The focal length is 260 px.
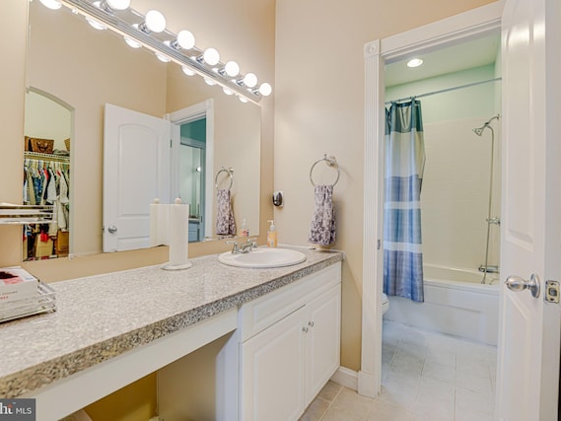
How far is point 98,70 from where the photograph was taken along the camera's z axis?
113 centimetres

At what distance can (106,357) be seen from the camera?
62 centimetres

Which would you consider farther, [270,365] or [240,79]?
[240,79]

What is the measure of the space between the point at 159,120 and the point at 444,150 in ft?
9.67

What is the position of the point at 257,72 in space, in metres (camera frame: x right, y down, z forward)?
(-0.16, -1.02, 1.95)

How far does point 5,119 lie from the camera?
877 millimetres

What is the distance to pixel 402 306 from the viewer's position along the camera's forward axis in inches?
102

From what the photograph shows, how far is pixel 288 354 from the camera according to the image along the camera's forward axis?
4.04ft

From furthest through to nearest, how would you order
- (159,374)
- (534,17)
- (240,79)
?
(240,79), (159,374), (534,17)

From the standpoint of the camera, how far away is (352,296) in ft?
5.72

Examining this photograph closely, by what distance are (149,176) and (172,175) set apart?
0.12 meters

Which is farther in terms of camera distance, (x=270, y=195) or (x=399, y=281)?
(x=399, y=281)

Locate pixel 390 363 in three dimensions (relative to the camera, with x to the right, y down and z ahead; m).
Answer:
(0.84, 1.16, 2.00)

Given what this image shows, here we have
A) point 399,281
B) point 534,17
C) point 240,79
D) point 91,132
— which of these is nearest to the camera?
point 534,17

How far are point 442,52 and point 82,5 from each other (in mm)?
2900

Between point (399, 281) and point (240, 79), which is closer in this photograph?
point (240, 79)

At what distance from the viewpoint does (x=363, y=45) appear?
1.70 m

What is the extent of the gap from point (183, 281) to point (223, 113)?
1.11 metres

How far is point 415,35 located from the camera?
152 cm

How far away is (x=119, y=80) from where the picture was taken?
1.20 metres

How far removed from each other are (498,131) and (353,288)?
2.34 m

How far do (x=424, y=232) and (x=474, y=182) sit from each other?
28.7 inches

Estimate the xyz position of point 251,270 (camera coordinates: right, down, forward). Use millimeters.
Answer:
(-136, 289, 1273)
